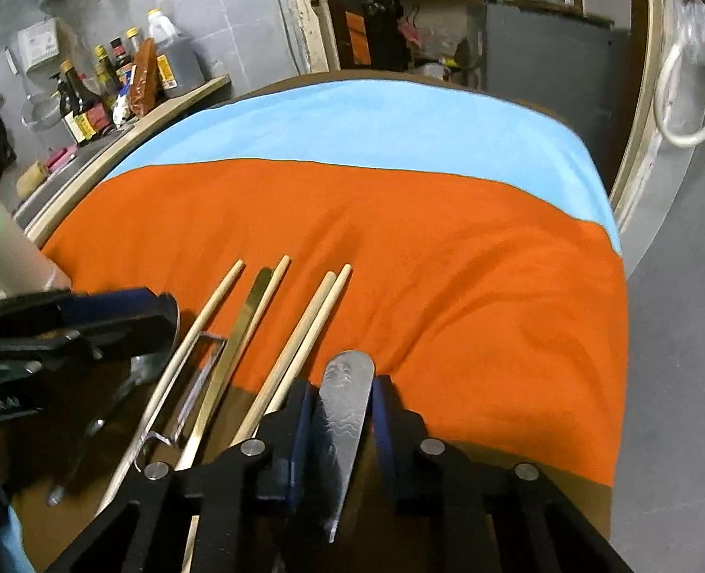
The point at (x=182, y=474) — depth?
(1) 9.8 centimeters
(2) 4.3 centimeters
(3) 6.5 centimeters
(3) 6.5 centimeters
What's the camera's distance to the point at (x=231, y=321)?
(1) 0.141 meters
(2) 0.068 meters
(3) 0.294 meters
(1) 0.141 meters
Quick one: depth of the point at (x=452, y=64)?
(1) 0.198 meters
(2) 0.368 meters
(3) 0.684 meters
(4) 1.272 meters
(4) 1.272 meters
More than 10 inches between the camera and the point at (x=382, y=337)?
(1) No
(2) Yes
(1) No
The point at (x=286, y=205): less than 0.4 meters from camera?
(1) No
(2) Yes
(2) Yes
